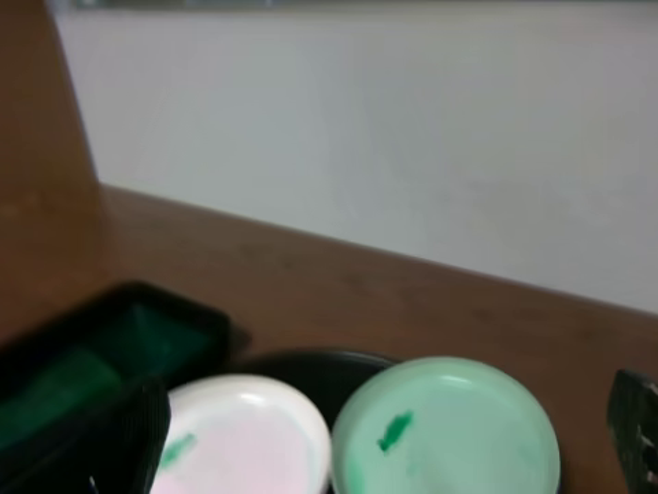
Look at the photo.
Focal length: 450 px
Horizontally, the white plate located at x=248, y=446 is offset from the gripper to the left.
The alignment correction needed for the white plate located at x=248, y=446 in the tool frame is 0.12 meters to the left and 0.26 meters down.
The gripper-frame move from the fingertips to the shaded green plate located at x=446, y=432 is 0.06 meters to the right, 0.25 meters down and 0.22 meters forward.
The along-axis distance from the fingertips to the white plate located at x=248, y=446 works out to 0.21 meters.
